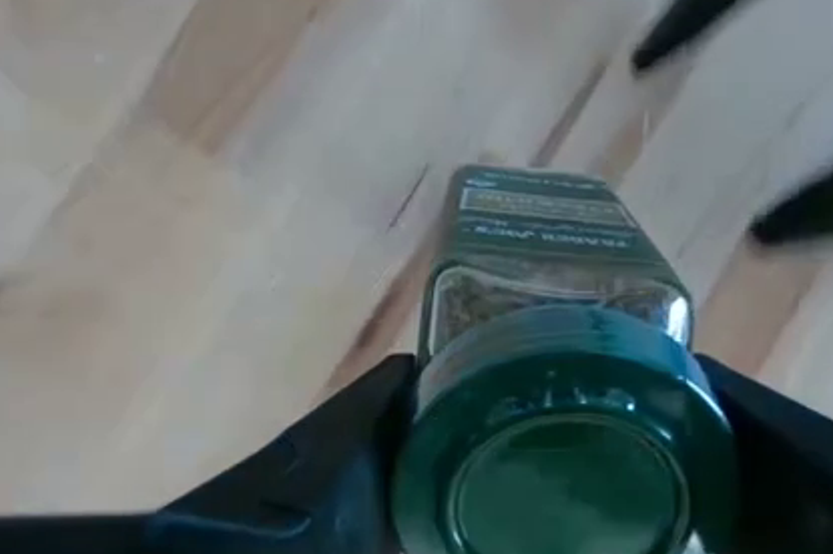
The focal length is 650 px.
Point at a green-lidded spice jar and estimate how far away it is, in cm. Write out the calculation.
Position in the image: (565, 480)
Opposite edges: (420, 380), (729, 431)
Size in pixels = √((729 - 420)² + (431 - 380)²) = 313 px
True size ≈ 3.7 cm
Depth = focal length · true size / size in pixels = 650 · 3.7 / 313 = 7.7 cm
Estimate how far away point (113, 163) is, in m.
0.18
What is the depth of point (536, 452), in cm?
7.5
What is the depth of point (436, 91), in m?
0.20
